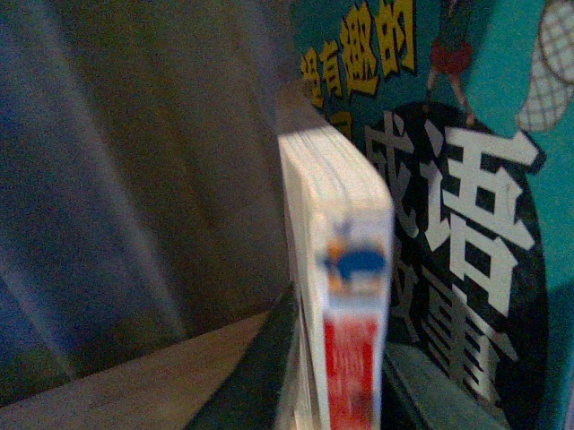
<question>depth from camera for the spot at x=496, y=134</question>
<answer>6.9 cm</answer>
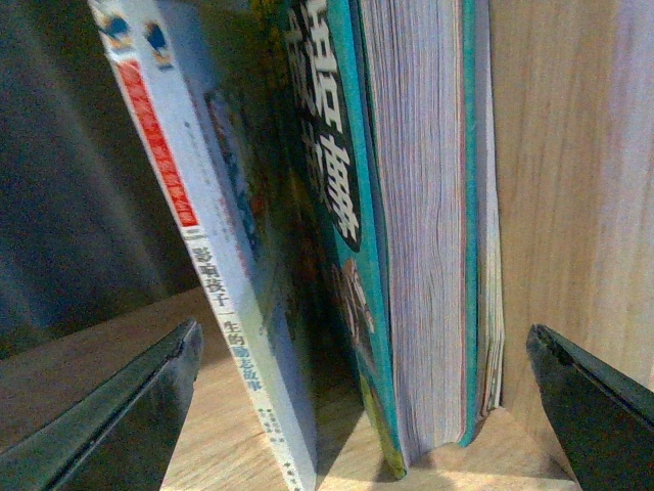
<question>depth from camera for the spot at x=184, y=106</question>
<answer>12.0 cm</answer>
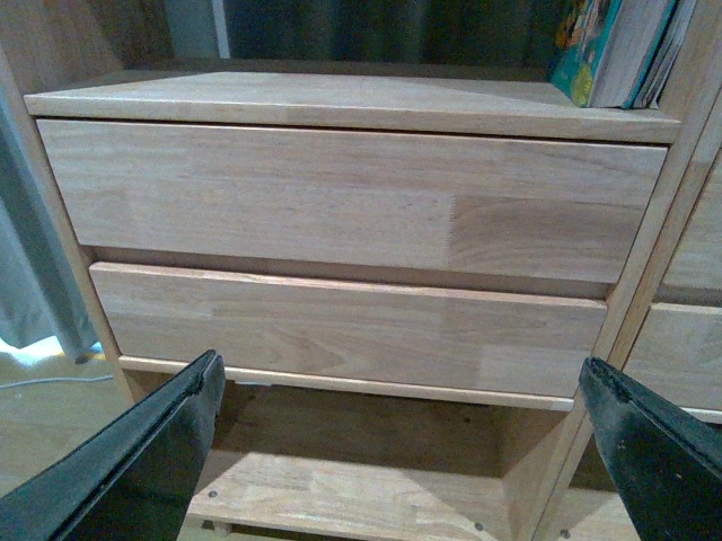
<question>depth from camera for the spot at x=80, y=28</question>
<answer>46.6 cm</answer>
